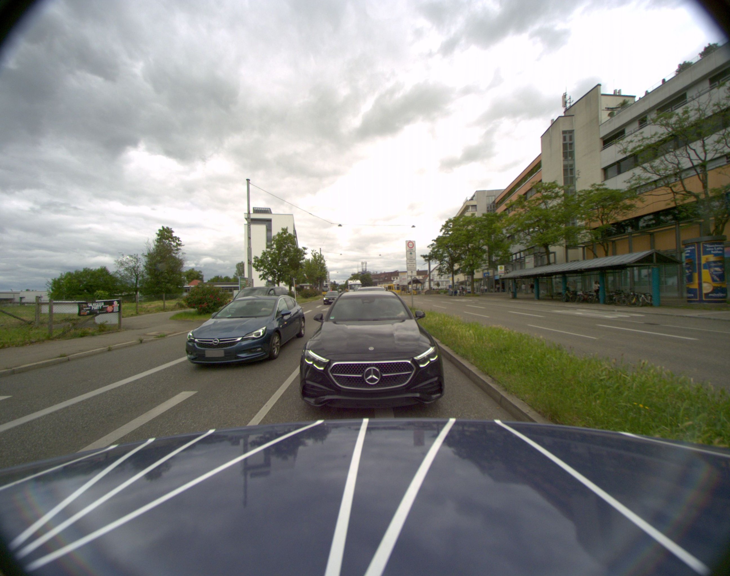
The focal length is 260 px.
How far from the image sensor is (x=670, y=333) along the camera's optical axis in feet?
31.1

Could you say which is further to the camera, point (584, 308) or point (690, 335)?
point (584, 308)

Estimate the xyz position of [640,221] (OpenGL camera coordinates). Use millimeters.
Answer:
(30039, 7618, -28085)

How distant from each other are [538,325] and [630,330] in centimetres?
321

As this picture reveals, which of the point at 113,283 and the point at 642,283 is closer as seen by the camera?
the point at 642,283

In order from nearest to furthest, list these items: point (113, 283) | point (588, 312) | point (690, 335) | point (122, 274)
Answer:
point (690, 335), point (588, 312), point (113, 283), point (122, 274)

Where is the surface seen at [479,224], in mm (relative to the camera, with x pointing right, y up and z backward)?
(18320, 10842, -41630)

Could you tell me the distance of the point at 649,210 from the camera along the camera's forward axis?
81.3 ft

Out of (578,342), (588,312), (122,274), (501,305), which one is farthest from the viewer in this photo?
(122,274)

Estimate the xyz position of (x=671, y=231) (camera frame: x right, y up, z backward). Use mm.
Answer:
(27474, 5311, -23082)

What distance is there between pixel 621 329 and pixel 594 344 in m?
4.75

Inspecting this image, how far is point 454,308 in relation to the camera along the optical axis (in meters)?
19.9

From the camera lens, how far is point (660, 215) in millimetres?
24316

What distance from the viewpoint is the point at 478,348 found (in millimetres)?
5380

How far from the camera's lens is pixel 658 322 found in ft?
40.8

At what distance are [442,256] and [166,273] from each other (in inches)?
1937

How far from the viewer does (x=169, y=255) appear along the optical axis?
173 ft

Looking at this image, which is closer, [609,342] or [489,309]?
[609,342]

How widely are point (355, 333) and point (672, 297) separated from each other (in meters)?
33.2

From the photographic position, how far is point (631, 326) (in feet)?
36.9

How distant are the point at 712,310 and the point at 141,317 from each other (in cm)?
3418

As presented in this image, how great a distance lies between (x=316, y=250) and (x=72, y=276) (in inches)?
1450

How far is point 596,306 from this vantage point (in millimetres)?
19469
